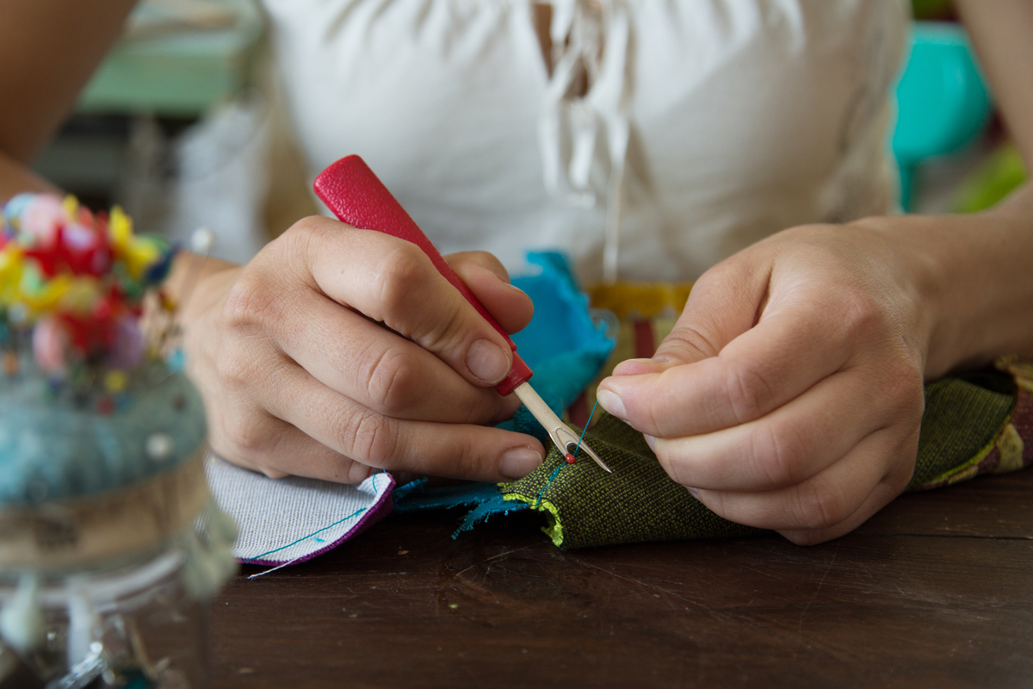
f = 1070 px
Q1. How far does the camera sit from the white fabric piece located at (289, 512)? (in millimetres) No need to be exact. Leave out the unit.
A1. 312

Q2. need distance the white fabric piece located at (289, 512) to the olive green linen fabric located at (682, 517)
(in millimetres) No need to be exact. Leave out the unit.
A2. 113

Q3. From this vantage point, how far off is the olive green linen fabric located at (682, 517)? (in millimetres) No need to be exact. Leave out the unit.
A3. 300

